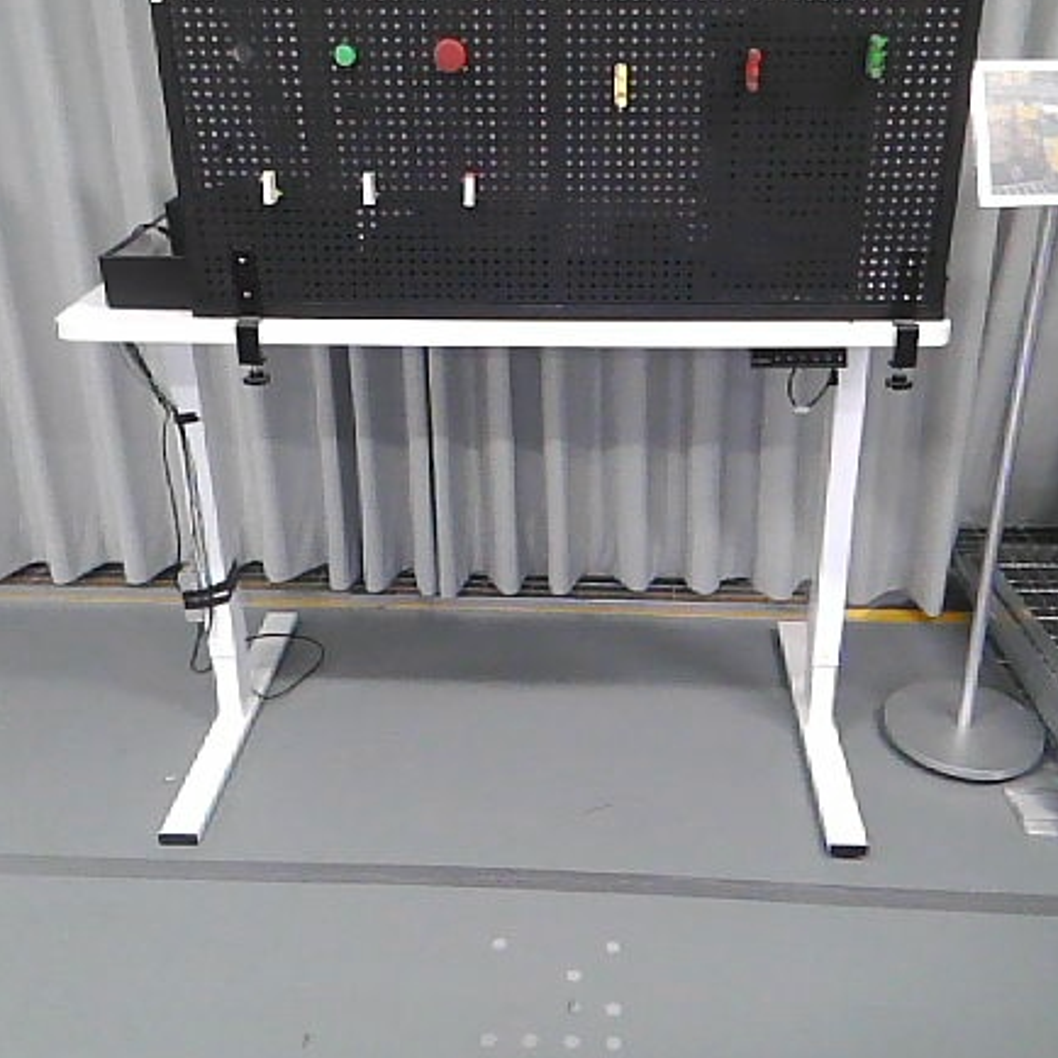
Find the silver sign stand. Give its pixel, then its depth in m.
(949, 730), 2.166 m
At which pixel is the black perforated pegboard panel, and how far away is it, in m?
(344, 132), 1.491 m
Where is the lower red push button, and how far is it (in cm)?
(452, 54), 142.9 cm
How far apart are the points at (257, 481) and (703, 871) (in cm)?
126.9
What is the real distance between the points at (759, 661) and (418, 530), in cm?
75.6
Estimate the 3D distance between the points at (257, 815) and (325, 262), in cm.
97.3
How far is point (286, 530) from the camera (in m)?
2.567
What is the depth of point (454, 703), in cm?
224.5
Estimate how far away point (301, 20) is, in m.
1.439
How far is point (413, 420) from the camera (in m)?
2.438
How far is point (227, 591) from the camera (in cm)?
206.2
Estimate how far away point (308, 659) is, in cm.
237.3
